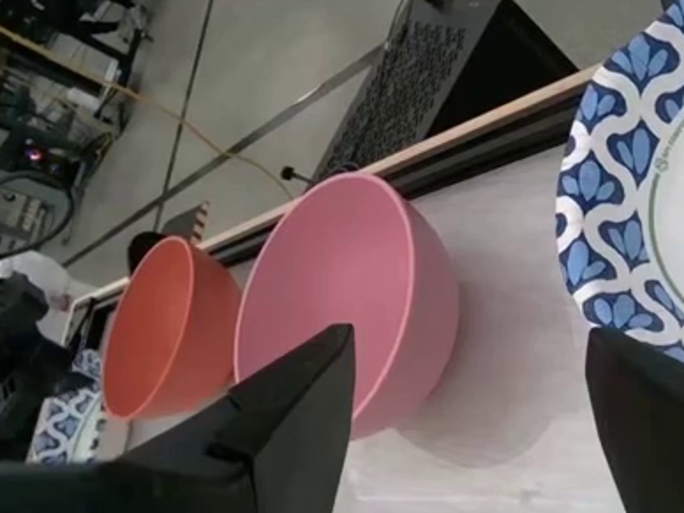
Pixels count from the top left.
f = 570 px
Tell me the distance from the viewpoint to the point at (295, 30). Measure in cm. Its depth is about 296.2 cm.
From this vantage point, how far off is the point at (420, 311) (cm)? About 25.2 cm from the camera.
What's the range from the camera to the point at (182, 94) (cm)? Roughly 373.9 cm.
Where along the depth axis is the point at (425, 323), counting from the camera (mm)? Around 256 mm.
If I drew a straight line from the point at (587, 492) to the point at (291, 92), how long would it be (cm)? Close to 269.8 cm.
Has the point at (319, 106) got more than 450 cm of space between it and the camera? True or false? false
